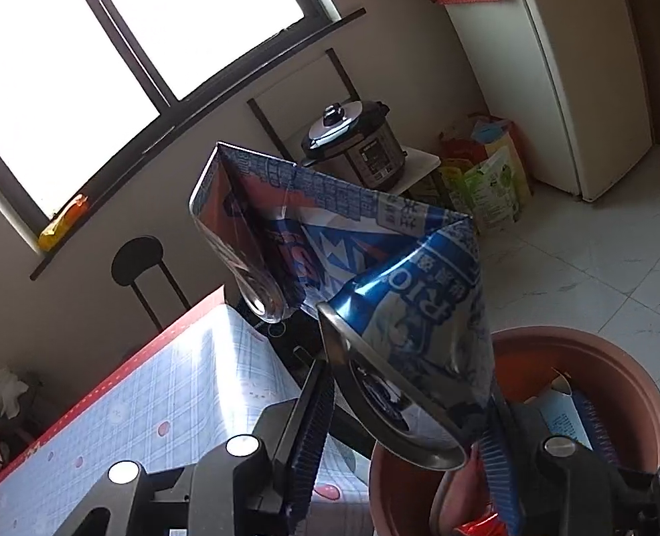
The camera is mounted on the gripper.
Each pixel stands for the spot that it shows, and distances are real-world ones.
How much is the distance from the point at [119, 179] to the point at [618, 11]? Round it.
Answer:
roughly 184 cm
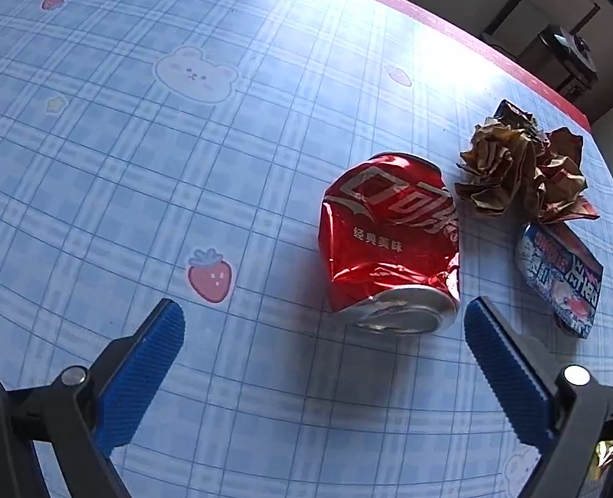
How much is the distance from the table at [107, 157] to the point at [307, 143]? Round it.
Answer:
roughly 14 cm
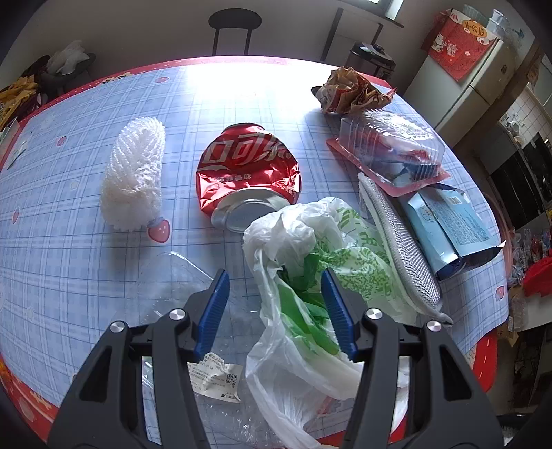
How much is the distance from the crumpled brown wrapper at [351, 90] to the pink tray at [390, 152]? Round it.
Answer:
roughly 9 cm
